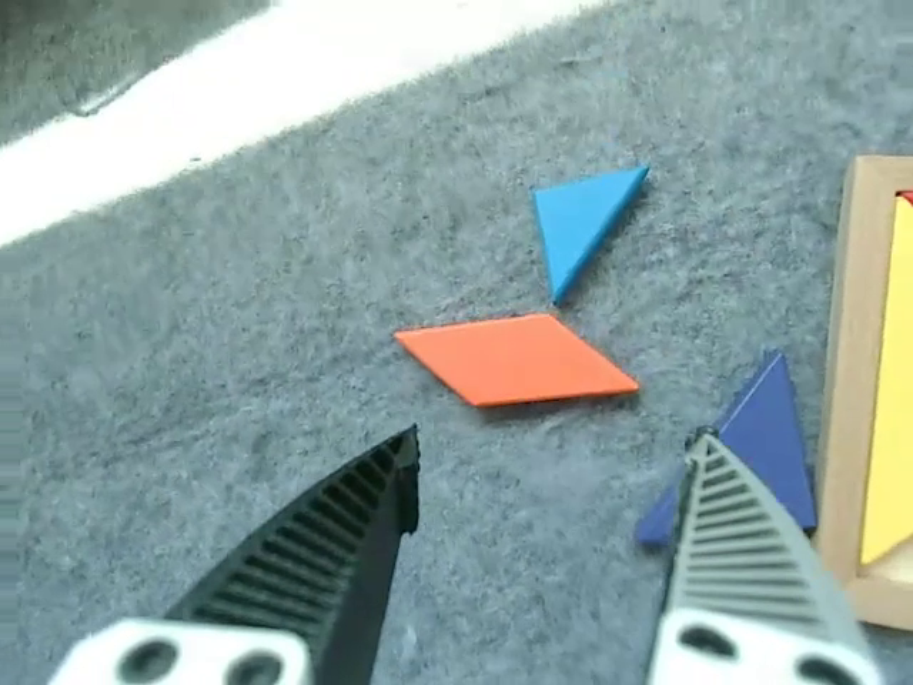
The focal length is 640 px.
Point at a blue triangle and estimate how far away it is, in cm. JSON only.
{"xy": [578, 213], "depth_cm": 19.8}
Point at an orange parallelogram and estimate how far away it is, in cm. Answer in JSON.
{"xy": [518, 360], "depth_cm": 19.8}
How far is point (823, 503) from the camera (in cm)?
17.3
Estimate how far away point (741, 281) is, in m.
0.19
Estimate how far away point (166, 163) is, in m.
0.25
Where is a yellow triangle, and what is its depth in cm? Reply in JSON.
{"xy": [889, 500], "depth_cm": 16.9}
